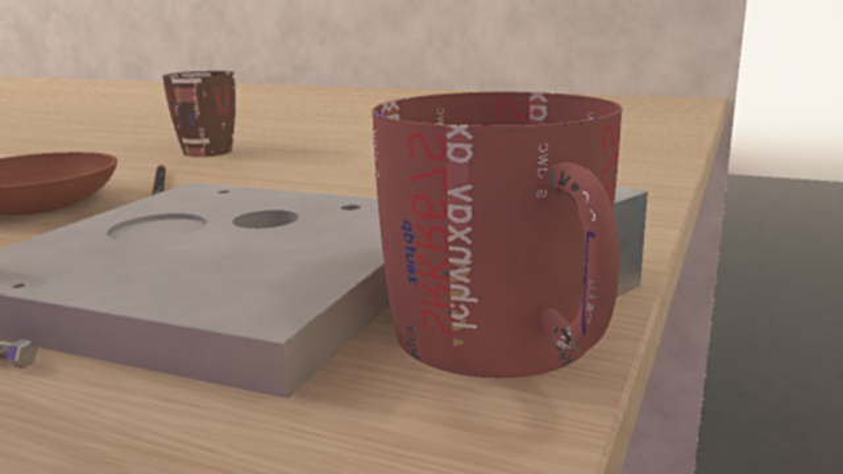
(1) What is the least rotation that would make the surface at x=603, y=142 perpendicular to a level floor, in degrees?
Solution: about 0°
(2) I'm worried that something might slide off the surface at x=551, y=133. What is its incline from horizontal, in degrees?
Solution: about 90°
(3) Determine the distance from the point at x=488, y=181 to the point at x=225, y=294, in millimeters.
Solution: about 122 mm
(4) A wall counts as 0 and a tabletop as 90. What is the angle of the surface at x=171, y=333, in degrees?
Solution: about 0°
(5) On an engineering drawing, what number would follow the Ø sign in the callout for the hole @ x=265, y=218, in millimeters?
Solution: about 36 mm
